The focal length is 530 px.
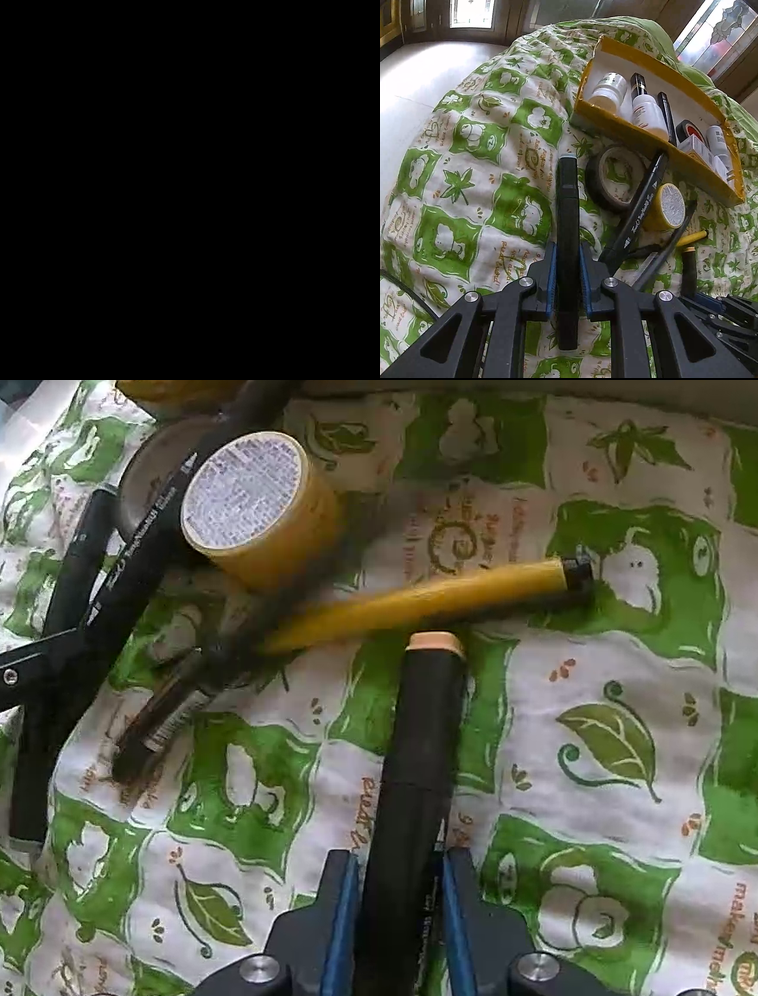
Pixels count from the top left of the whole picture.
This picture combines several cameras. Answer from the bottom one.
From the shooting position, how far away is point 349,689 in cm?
13.5

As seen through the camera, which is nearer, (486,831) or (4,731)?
(486,831)

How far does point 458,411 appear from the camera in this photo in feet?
0.474

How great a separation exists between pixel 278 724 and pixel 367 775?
0.100 ft

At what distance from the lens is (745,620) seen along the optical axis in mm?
95

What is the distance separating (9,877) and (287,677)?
0.448 feet

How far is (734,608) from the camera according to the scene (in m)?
0.097

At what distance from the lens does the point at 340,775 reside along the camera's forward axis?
0.419ft

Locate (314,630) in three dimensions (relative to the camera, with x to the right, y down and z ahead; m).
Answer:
(-0.017, -0.015, 0.138)

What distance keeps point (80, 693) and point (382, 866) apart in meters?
0.118

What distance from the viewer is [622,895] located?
0.092 m

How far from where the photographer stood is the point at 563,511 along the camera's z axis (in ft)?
0.399

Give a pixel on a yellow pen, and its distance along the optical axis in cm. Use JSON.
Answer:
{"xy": [430, 608], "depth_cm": 12.5}

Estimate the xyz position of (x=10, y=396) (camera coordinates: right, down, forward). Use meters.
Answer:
(-1.860, -1.506, 1.893)

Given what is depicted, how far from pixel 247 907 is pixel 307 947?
0.191ft

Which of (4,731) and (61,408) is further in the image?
(61,408)

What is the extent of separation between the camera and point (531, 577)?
0.114 meters

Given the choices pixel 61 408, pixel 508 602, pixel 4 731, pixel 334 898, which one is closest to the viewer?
pixel 334 898
